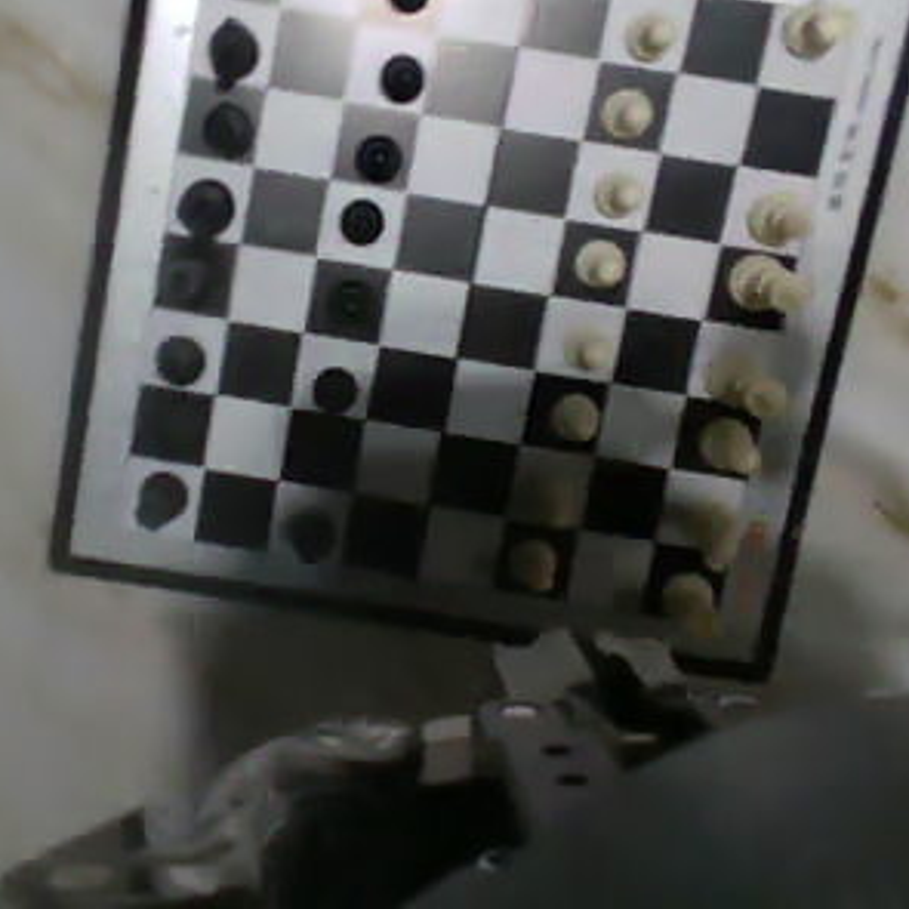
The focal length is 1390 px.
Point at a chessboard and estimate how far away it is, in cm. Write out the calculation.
Pixel: (506, 124)
Opposite edges: (102, 204), (844, 327)
Span in pixels = sqrt((844 - 102)^2 + (327 - 204)^2) = 752 px
True span: about 22.0 cm
Depth = focal length * true span / span in pixels = 1390 * 22.0 / 752 = 40.7 cm
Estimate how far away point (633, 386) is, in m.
0.41
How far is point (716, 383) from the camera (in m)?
0.41
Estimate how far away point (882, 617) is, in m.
0.43
